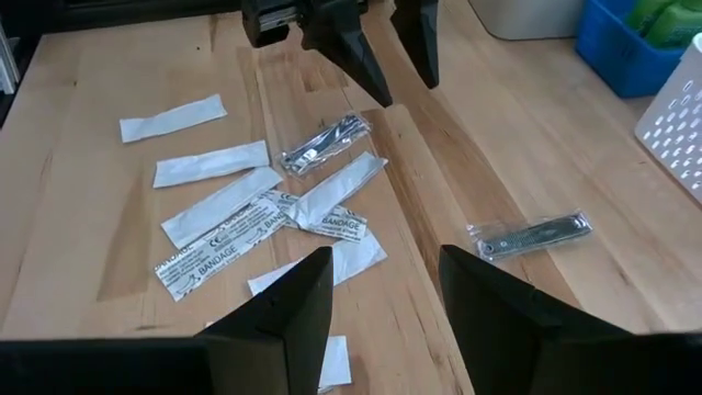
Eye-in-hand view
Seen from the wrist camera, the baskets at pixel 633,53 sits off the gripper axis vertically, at 66mm up.
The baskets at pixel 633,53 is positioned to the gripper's right.
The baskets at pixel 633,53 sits 320mm from the camera.
